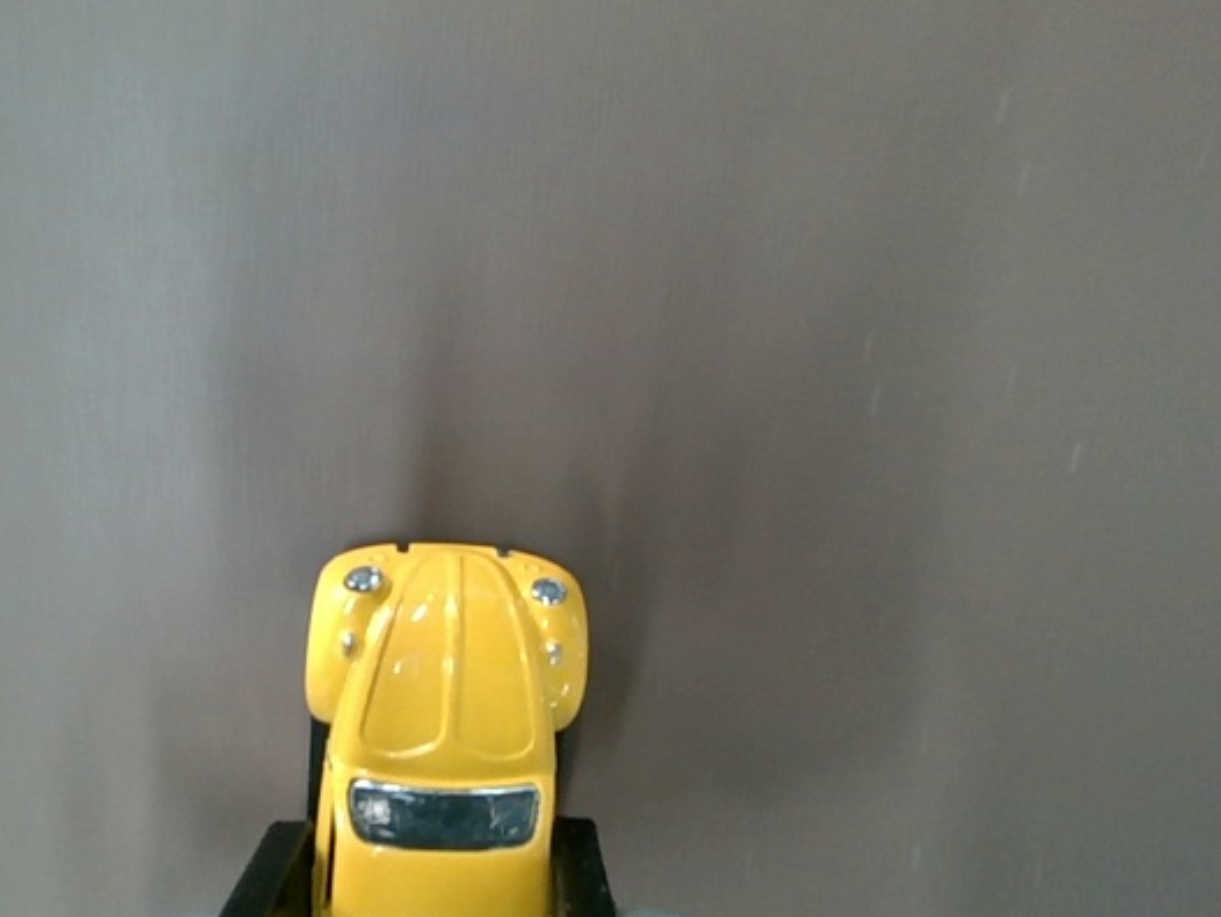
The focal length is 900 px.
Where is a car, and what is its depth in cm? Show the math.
Position in the image: (444, 799)
Edges: (316, 806), (553, 814)
Span in the image = √((553 - 316)² + (814 - 806)²) = 237 px
True span ≈ 3.6 cm
Distance from the camera = focal length · true span / span in the image = 900 · 3.6 / 237 = 13.7 cm
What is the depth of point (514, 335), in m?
0.157
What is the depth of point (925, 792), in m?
0.180
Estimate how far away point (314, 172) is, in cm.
15.0
